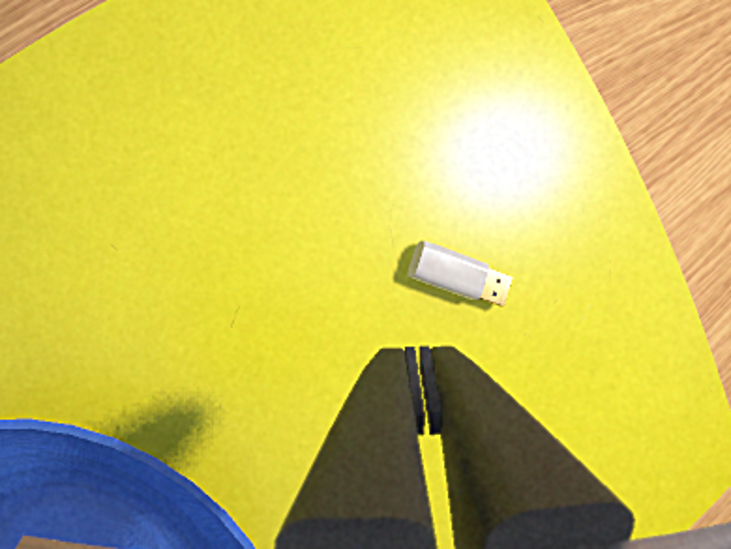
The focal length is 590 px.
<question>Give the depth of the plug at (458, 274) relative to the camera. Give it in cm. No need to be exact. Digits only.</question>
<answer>21</answer>
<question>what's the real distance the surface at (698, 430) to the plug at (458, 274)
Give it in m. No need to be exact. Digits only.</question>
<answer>0.16</answer>
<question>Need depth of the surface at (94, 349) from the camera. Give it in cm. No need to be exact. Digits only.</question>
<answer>19</answer>
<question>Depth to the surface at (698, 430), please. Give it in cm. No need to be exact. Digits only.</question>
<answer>26</answer>
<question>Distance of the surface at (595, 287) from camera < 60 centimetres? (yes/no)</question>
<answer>Yes.</answer>
